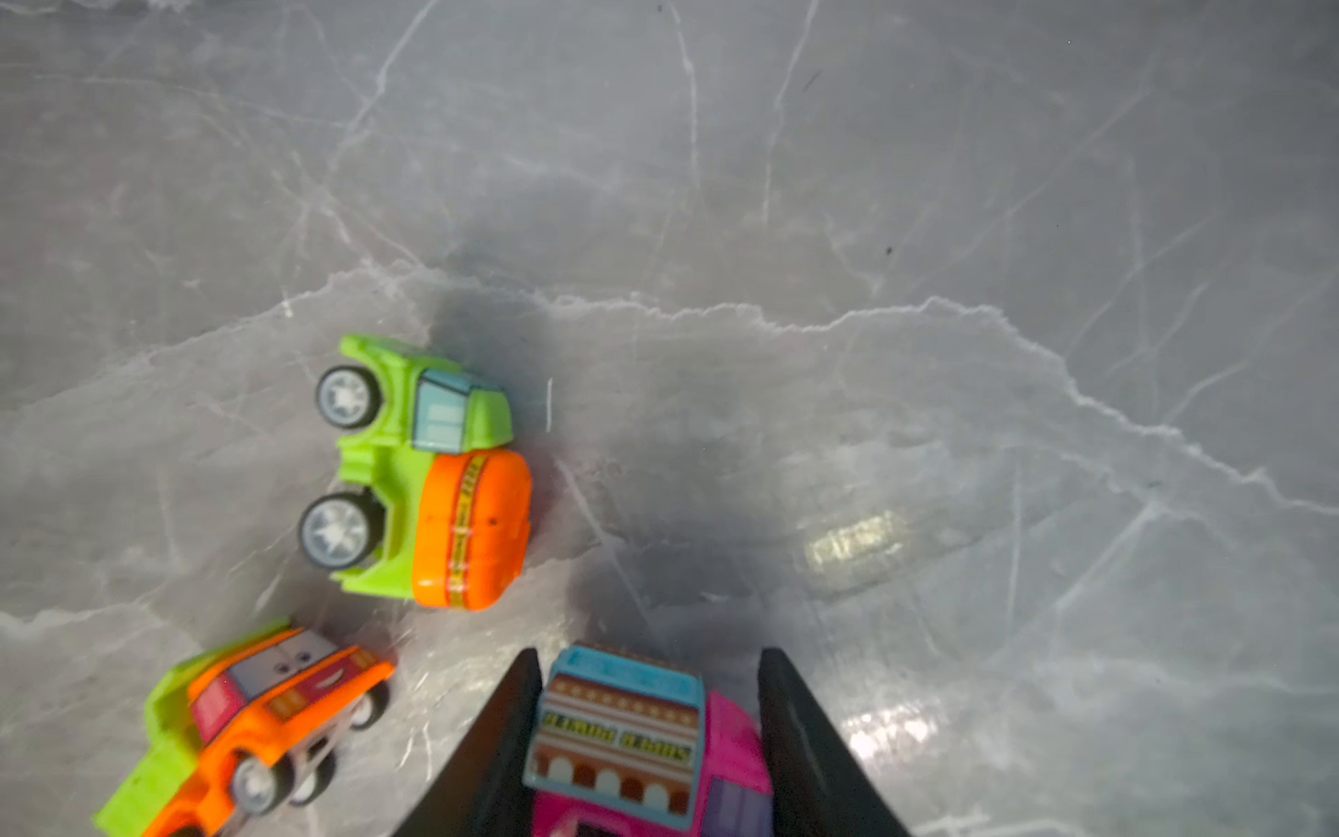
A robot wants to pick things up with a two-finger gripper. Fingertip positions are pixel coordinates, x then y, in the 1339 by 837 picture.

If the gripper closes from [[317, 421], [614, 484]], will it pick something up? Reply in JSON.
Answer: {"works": true}

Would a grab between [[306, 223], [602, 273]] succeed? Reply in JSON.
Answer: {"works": false, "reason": "misses"}

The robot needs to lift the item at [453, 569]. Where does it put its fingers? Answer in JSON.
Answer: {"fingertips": [[454, 256], [463, 672]]}

